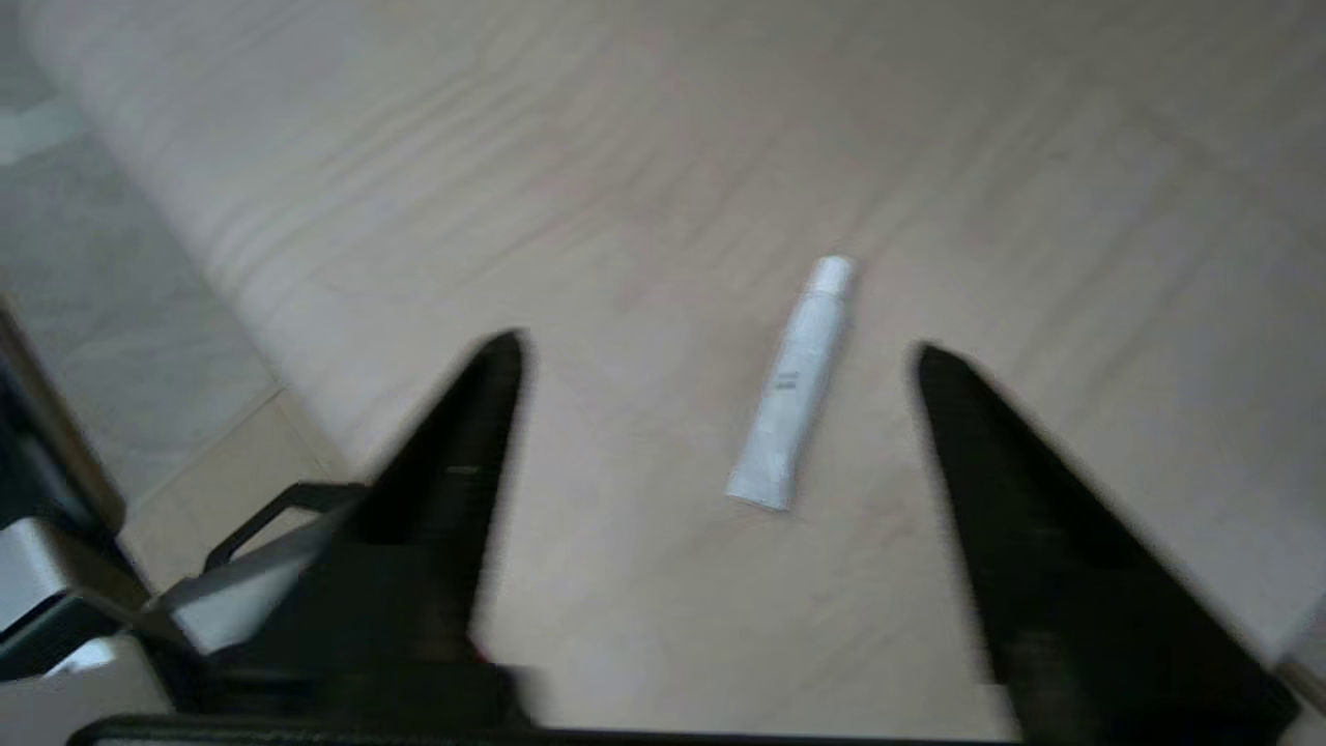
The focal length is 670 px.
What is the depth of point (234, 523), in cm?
106.7
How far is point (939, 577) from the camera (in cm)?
17.6
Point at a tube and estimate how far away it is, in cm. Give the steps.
Position in the image: (794, 382)
Endpoints: (756, 504), (838, 256)
Span in the image = √((838 - 756)² + (504 - 256)²) = 261 px
True span ≈ 7.4 cm
Depth = focal length · true span / span in the image = 670 · 7.4 / 261 = 19.0 cm
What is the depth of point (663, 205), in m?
0.212
